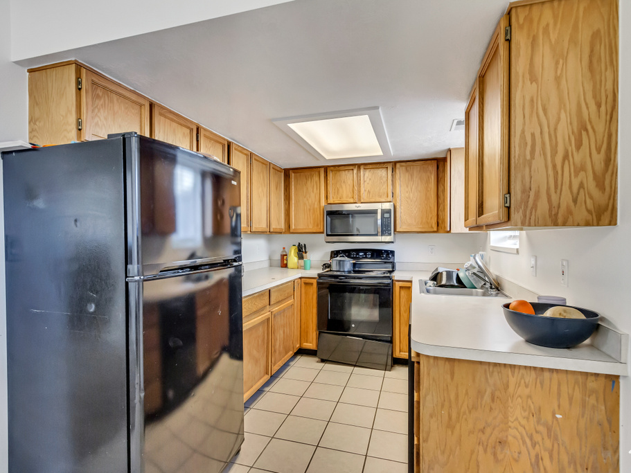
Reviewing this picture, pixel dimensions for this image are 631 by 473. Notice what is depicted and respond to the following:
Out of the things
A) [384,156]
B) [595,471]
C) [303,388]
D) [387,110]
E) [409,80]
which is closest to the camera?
[595,471]

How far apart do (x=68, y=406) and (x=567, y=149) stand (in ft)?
6.73

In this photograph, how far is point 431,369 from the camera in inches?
49.9

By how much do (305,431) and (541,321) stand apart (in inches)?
63.8

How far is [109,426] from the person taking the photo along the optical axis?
126 cm

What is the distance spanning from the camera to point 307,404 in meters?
2.54

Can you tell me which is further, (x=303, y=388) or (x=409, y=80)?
(x=303, y=388)

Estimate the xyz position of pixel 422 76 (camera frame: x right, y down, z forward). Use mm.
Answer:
(524, -785, 1713)

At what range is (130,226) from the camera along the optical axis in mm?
1226

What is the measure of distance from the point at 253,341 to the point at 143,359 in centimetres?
135

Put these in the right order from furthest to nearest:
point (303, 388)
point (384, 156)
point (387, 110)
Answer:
point (384, 156), point (303, 388), point (387, 110)

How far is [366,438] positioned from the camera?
2.14 metres

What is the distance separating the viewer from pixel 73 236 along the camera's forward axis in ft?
4.26

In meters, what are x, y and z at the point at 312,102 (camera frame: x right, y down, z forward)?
(-0.02, -0.78, 2.00)

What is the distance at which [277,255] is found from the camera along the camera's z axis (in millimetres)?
4280

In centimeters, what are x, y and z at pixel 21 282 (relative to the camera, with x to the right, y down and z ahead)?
(-123, 19, 140)

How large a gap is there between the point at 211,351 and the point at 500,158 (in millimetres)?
1487

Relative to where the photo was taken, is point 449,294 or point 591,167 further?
point 449,294

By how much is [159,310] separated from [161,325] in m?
0.06

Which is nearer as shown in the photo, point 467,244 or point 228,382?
point 228,382

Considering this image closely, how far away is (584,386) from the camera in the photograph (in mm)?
1129

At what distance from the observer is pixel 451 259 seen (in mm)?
3774

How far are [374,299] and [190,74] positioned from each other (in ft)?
7.98
